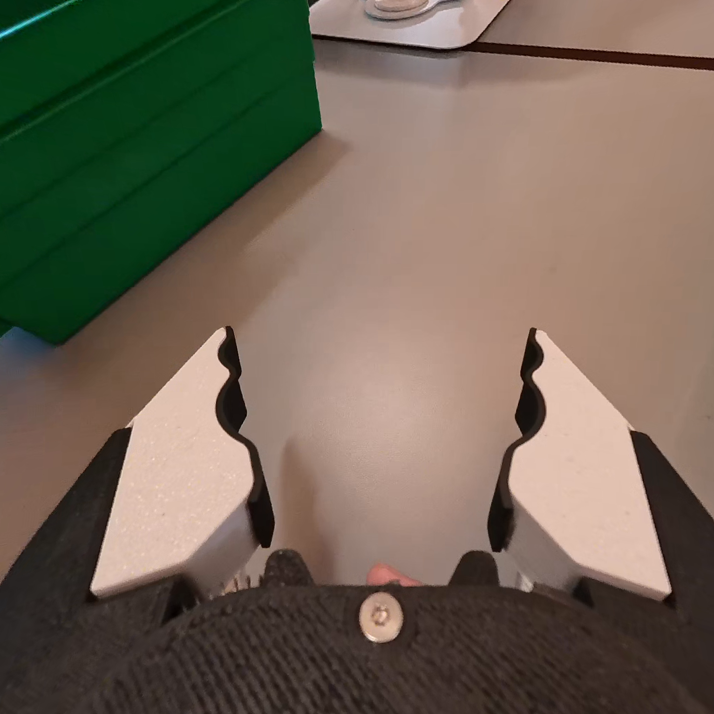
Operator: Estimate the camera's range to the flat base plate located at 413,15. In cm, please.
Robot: 40.3
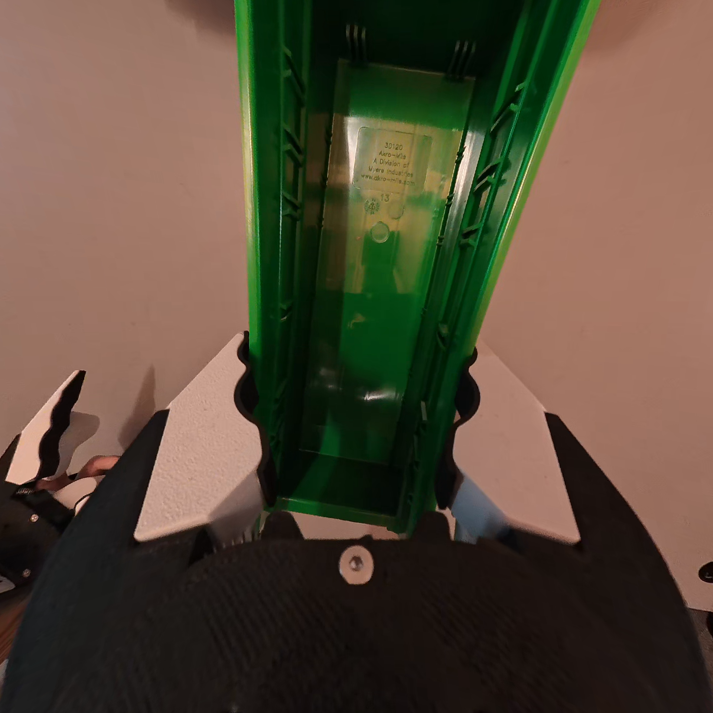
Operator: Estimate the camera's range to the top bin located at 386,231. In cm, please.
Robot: 18.4
